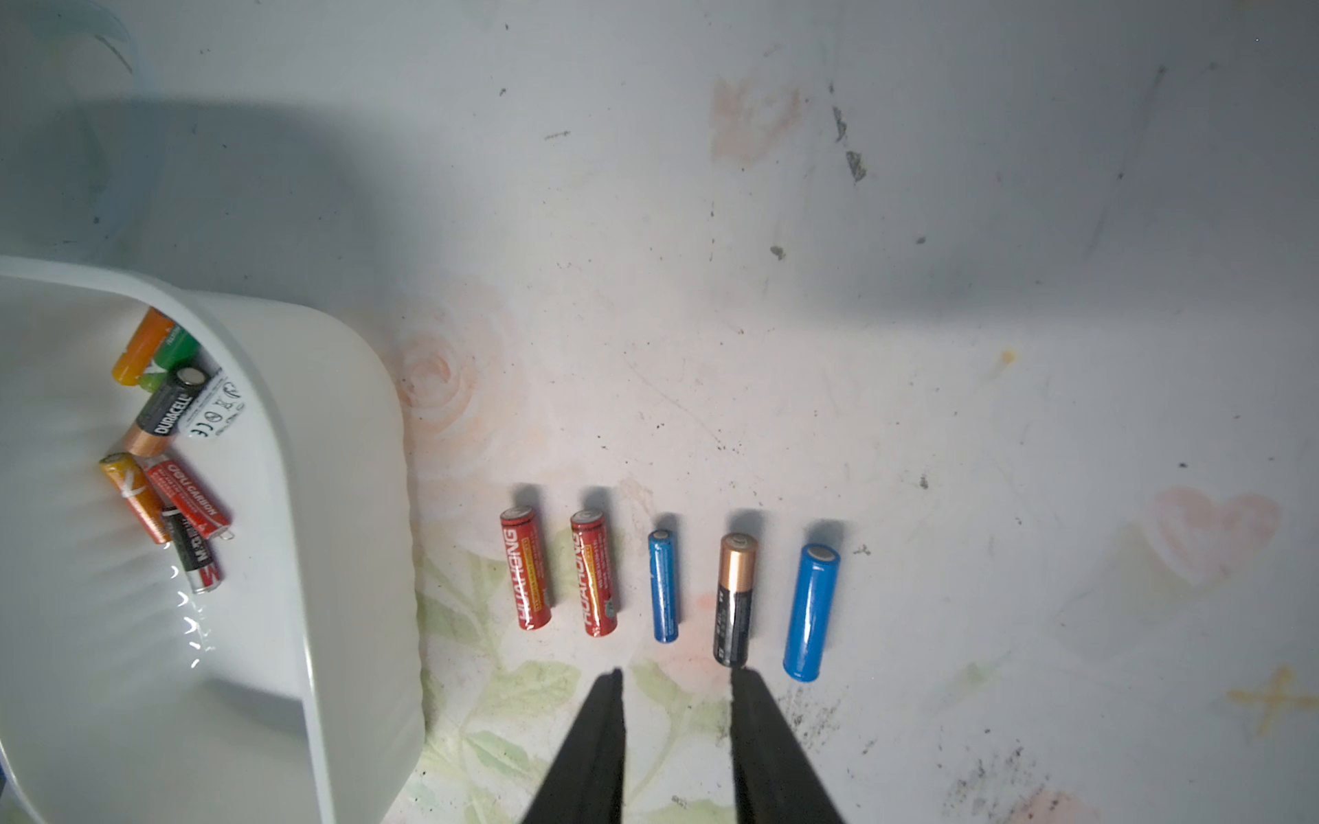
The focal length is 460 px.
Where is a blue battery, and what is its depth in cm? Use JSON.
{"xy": [817, 573], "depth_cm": 16.7}
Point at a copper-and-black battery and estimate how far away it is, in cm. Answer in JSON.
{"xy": [739, 547], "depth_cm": 17.1}
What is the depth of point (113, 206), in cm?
19.7
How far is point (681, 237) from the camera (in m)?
0.160
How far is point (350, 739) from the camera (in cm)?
17.2
